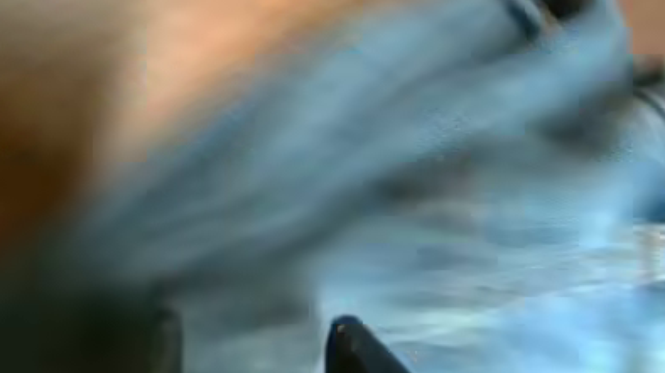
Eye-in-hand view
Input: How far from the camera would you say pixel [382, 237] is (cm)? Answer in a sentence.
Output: The distance from the camera to pixel [382, 237] is 14.8 cm.
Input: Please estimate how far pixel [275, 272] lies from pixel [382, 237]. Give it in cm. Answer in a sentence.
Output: The actual distance between pixel [275, 272] and pixel [382, 237] is close to 3.1 cm.
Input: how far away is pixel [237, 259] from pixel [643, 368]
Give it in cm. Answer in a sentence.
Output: Pixel [643, 368] and pixel [237, 259] are 16.9 cm apart.
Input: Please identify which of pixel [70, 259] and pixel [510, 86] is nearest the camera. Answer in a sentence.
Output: Of pixel [70, 259] and pixel [510, 86], the lower depth value goes to pixel [70, 259].
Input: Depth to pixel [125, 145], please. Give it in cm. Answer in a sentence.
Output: From where the picture was taken, pixel [125, 145] is about 11.2 cm away.
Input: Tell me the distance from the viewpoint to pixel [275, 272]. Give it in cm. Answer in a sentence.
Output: From the lens, pixel [275, 272] is about 13.5 cm away.
